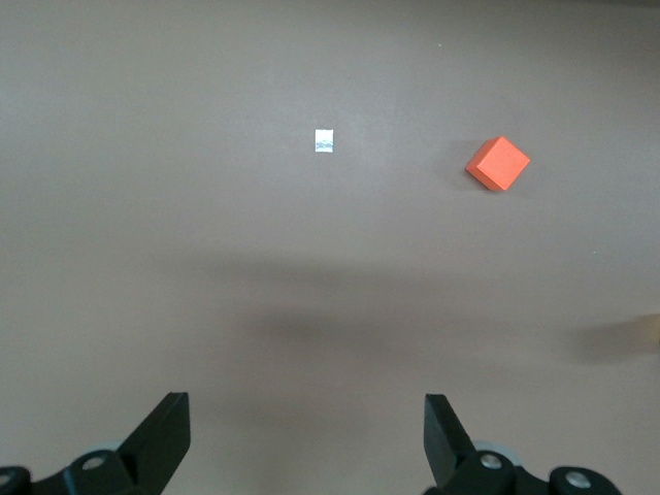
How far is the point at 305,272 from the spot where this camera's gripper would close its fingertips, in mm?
408

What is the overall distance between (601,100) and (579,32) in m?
0.093

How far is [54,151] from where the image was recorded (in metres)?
0.545

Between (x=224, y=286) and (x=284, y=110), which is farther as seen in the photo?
(x=224, y=286)

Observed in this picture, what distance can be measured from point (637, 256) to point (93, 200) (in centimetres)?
77.3

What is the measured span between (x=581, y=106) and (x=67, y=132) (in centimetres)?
69.7

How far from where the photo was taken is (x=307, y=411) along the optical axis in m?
0.604

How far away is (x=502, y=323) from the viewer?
1.903 feet

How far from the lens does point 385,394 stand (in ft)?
1.965

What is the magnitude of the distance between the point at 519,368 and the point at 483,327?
0.087 meters

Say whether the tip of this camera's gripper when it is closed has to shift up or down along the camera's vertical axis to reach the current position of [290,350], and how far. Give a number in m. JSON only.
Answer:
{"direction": "down", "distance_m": 0.082}

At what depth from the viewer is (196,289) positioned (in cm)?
57.5

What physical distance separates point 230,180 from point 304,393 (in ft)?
1.080

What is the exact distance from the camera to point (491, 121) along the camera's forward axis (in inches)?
21.08

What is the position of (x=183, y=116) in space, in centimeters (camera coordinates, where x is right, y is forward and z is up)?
(-20.3, 53.7, 18.4)

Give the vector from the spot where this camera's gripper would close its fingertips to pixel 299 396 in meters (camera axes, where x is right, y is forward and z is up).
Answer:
(-0.040, 0.436, -0.155)

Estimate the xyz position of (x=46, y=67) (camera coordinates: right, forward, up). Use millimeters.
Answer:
(-381, 528, 246)

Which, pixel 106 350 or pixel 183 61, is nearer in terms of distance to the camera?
pixel 183 61

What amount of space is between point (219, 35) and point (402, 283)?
0.415 m

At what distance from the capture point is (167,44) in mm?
522

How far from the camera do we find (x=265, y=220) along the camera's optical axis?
55.8cm

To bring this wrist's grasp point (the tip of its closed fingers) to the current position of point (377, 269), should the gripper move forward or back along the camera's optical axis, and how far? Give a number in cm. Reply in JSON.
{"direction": "forward", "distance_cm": 40.4}

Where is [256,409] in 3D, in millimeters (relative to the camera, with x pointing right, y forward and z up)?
(-117, 604, -240)

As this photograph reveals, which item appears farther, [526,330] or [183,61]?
[526,330]

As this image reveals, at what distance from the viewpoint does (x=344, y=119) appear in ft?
1.759
